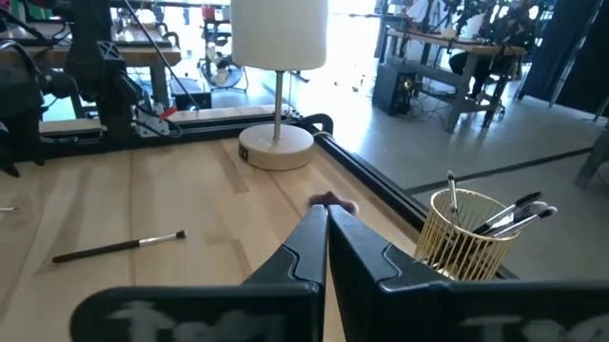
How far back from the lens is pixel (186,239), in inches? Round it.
15
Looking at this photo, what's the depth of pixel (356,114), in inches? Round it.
134
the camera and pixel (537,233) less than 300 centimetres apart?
yep
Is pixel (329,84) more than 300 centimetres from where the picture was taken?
yep
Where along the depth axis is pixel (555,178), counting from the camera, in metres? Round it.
2.41
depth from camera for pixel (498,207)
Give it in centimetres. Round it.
31
